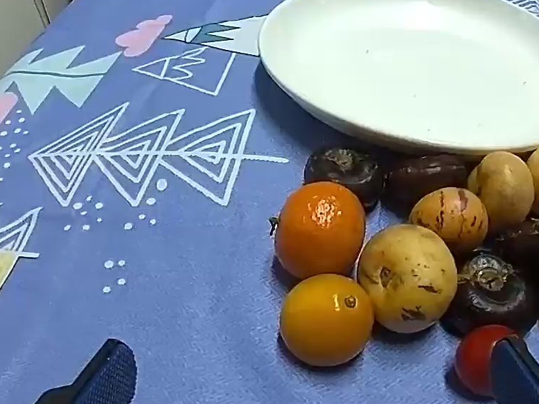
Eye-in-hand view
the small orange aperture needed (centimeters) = 3.7
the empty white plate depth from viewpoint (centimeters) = 32.6
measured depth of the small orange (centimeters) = 16.3
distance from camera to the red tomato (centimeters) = 15.7
